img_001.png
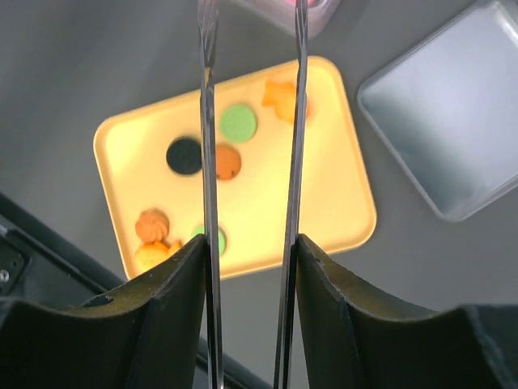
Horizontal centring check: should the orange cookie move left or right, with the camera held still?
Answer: right
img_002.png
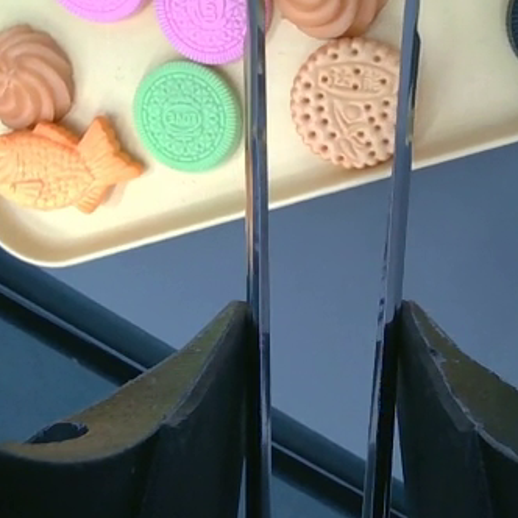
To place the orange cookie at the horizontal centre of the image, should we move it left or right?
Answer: left
